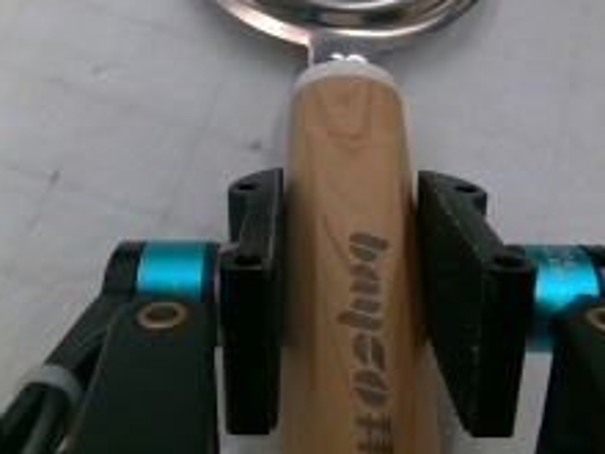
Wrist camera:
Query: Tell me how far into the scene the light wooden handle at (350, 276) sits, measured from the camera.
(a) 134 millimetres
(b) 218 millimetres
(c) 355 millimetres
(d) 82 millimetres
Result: (d) 82 millimetres
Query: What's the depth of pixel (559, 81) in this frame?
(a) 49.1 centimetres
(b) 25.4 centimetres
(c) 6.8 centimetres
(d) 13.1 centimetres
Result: (d) 13.1 centimetres
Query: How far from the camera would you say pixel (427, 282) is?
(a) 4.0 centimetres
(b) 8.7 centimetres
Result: (b) 8.7 centimetres
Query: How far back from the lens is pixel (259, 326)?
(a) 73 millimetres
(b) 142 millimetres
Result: (a) 73 millimetres
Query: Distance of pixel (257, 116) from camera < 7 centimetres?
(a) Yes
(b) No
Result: (b) No
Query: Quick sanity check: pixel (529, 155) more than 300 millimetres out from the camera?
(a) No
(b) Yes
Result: (a) No
